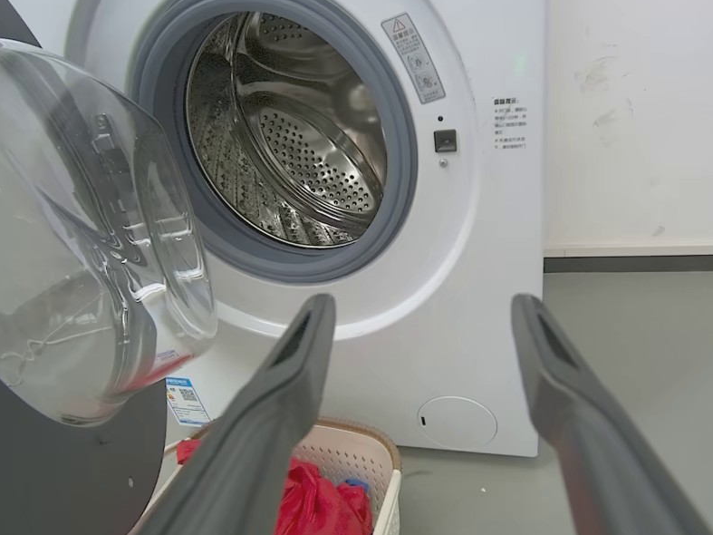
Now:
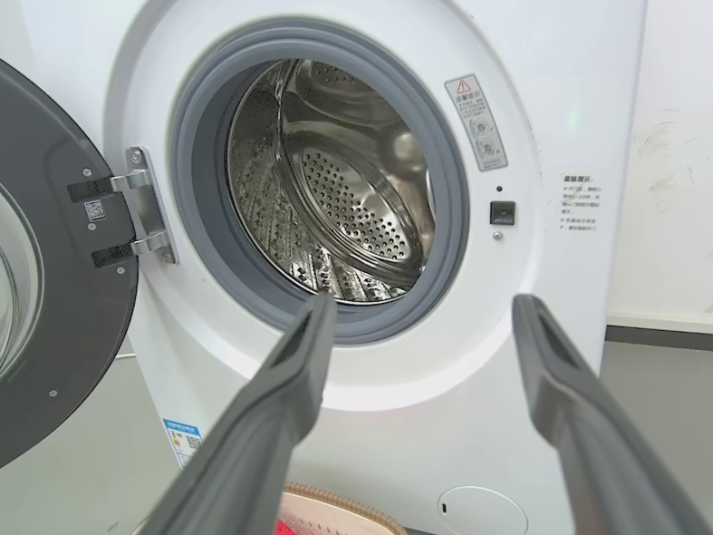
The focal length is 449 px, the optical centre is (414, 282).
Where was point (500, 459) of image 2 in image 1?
[467, 368]
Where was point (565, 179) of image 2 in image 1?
[495, 103]
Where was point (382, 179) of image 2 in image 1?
[341, 134]
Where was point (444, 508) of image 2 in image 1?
[423, 421]
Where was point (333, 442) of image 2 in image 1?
hidden
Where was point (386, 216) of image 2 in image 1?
[348, 170]
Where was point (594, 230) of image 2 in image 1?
[524, 147]
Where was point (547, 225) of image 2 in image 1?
[484, 147]
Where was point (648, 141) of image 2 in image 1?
[588, 77]
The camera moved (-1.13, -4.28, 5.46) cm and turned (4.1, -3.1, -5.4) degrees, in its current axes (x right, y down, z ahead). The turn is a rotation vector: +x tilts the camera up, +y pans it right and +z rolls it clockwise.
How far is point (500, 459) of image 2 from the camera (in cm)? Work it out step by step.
In image 1: (467, 368)
Lens distortion: small
Without the rotation = (467, 368) rotated by (-4.1, 3.1, 5.4) degrees = (483, 408)
Disparity in y = 408 - 459 = -51 px
Pixels from centre = 408 - 282 = 126 px
Depth = (focal length · move down - pixels from centre · move ahead) / disparity = (449 · (-4.28) - 126 · 5.46) / (-51) = (-1921.72 - 687.96) / (-51) = -2609.68 / (-51) = 51.2 cm
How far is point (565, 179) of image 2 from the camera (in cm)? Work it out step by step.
In image 1: (495, 103)
Lens distortion: small
Without the rotation = (495, 103) rotated by (-4.1, 3.1, 5.4) degrees = (533, 147)
Disparity in x = 533 - 565 = -32 px
Pixels from centre = 533 - 414 = 119 px
Depth = (focal length · move right - pixels from centre · move ahead) / disparity = (449 · (-1.13) - 119 · 5.46) / (-32) = (-507.37 - 649.74) / (-32) = -1157.11 / (-32) = 36.2 cm
